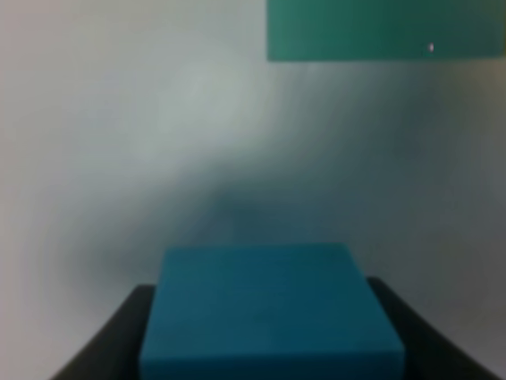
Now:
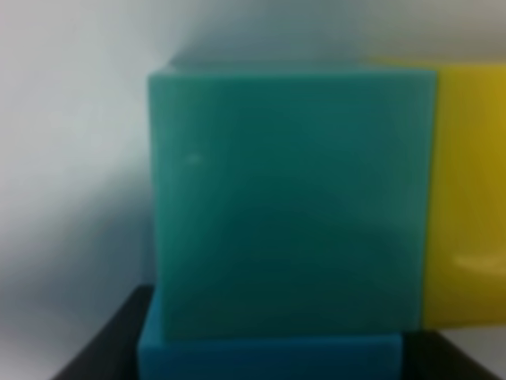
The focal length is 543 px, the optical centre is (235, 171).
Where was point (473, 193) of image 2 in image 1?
out of view
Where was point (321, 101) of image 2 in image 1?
out of view
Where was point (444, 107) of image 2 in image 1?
out of view
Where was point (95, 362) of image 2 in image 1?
on the gripper
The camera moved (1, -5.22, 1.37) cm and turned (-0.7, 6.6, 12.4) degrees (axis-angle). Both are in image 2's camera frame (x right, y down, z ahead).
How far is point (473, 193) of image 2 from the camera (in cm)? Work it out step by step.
Same point in image 1: out of view, so can't triangulate
Depth ~ 8.5 cm
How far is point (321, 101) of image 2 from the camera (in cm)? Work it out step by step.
Same point in image 1: out of view, so can't triangulate
Depth ~ 7.6 cm
